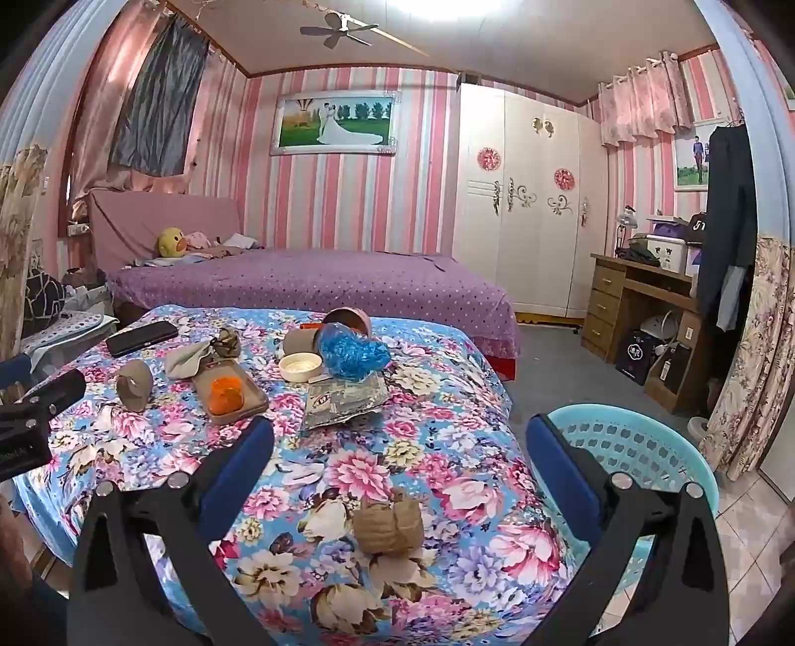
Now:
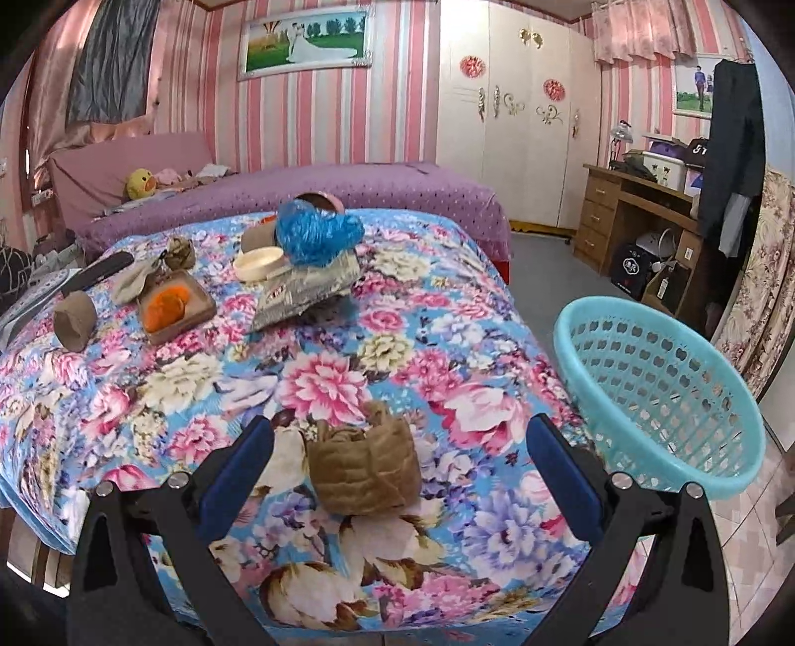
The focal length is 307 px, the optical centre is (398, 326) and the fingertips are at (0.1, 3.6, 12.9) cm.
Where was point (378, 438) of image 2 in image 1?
[400, 508]
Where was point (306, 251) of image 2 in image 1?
[345, 368]
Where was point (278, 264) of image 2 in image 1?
[318, 371]
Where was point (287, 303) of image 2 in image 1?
[332, 411]
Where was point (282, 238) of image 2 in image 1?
[325, 353]
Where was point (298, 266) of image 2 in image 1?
[337, 378]
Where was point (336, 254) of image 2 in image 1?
[367, 373]
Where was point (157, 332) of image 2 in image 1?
[220, 416]
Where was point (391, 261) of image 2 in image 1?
[409, 376]
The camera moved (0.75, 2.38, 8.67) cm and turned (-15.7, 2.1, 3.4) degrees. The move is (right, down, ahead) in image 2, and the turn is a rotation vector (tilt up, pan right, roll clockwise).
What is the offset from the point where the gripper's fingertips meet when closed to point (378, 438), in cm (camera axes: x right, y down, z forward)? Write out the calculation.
In image 1: (400, 508)
Lens distortion: too large to triangulate
Estimated depth: about 11.3 cm
Right of the camera: about -0.8 cm
Down from the camera: about 4.3 cm
From the fingertips = (right, down, depth) - fingertips = (-0.8, 4.3, 11.3) - (0.1, 3.6, 12.9) = (-0.9, 0.7, -1.6) cm
If I closed now, would that point be between the fingertips? yes
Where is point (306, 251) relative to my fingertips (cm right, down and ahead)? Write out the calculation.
In image 1: (345, 368)
Lens distortion: too large to triangulate
Estimated depth: about 26.0 cm
Right of the camera: about -8.2 cm
Down from the camera: about -6.7 cm
From the fingertips = (right, down, depth) - fingertips = (-8.2, -6.7, 26.0) - (0.1, 3.6, 12.9) = (-8.3, -10.3, 13.1) cm
If I closed now, would that point be between the fingertips? no
